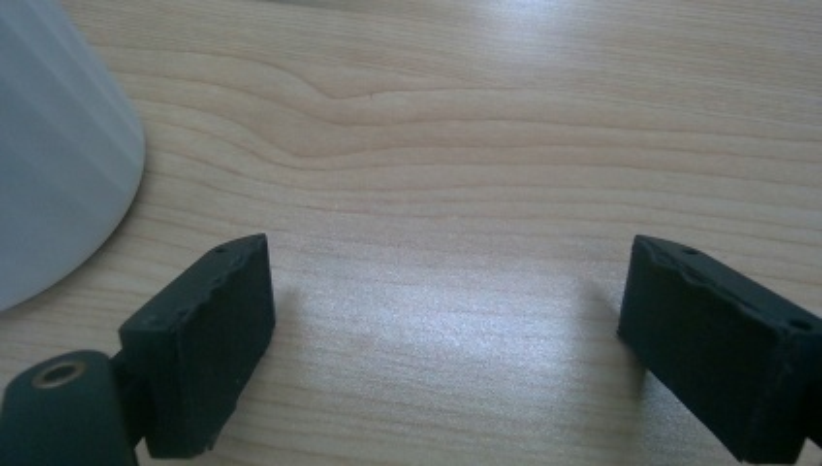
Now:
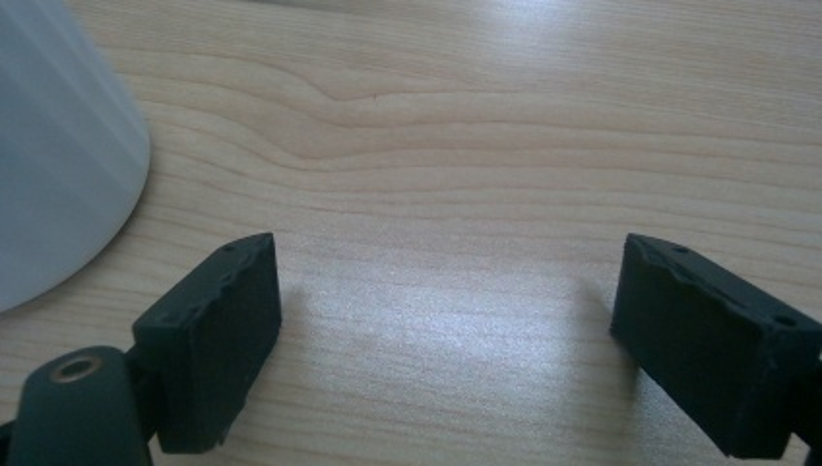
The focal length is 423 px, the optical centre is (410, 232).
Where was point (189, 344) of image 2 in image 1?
[182, 345]
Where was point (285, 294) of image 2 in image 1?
[281, 294]
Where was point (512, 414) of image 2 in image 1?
[511, 414]
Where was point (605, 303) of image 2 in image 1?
[605, 302]
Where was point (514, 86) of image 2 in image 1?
[512, 83]
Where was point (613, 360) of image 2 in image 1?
[612, 358]
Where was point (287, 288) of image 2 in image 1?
[284, 288]
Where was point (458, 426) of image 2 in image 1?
[456, 426]
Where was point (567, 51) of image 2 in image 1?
[564, 48]
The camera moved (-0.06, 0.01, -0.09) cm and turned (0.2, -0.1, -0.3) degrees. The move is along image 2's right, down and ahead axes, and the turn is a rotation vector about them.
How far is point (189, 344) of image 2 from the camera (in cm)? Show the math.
In image 1: (182, 345)
Lens distortion: small
Corrected for the turn = (182, 345) rotated by (-0.2, 0.1, 0.3) degrees = (182, 345)
Disparity in x = 182 − 189 = -7 px, too small to triangulate
Depth by eye ≈ 6.0 cm
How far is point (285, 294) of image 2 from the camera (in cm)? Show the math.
In image 1: (281, 294)
Lens distortion: small
Corrected for the turn = (281, 294) rotated by (-0.2, 0.1, 0.3) degrees = (281, 295)
Disparity in x = 281 − 285 = -4 px, too small to triangulate
Depth by eye ≈ 11.1 cm
